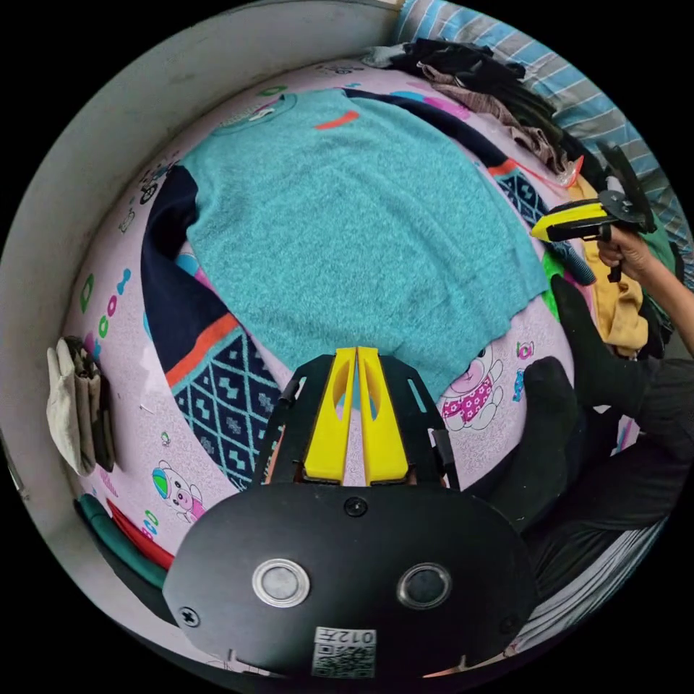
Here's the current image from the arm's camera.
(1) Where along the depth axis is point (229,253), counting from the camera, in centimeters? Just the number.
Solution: 20.5
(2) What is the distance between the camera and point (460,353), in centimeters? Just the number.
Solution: 21.8
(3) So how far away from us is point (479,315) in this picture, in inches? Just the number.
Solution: 8.6
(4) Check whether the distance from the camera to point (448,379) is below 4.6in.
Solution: no
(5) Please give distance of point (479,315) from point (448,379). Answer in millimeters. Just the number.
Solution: 90
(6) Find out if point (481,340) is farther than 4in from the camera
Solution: yes
